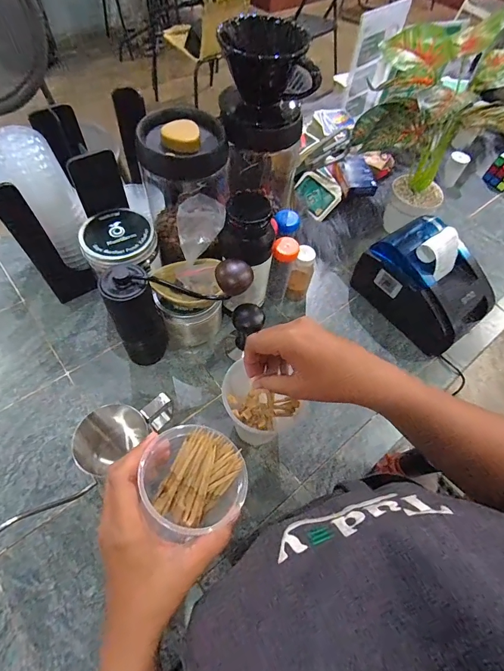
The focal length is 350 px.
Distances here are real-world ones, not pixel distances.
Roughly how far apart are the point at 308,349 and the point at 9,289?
484mm

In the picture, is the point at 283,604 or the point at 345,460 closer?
the point at 283,604

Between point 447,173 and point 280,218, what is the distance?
0.450 metres

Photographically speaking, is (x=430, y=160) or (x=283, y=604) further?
(x=430, y=160)

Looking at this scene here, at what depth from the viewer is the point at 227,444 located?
12.14 inches

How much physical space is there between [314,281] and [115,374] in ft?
1.101

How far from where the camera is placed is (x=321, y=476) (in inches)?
16.64

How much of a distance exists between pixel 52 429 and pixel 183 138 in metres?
0.373

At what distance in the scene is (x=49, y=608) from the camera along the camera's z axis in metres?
0.339

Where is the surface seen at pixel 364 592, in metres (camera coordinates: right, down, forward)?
(0.061, 0.140, 0.189)

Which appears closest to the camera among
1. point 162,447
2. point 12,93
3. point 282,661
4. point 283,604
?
point 282,661

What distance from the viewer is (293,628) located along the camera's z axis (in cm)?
18.4

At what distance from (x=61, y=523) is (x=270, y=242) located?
395 millimetres

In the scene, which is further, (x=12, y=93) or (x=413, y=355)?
(x=12, y=93)

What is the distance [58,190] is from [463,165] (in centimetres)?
71.8

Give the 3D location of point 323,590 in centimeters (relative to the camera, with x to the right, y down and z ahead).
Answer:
(4.0, 14.3, 19.5)

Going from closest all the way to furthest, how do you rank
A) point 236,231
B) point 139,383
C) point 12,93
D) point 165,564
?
point 165,564, point 236,231, point 139,383, point 12,93

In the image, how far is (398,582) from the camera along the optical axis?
18.7 centimetres

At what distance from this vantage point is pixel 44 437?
420 mm

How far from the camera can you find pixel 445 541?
0.199 meters

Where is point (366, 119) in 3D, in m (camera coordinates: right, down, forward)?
(0.176, -0.332, 0.533)

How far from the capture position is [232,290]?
0.353m

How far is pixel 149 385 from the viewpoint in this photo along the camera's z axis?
0.462 meters
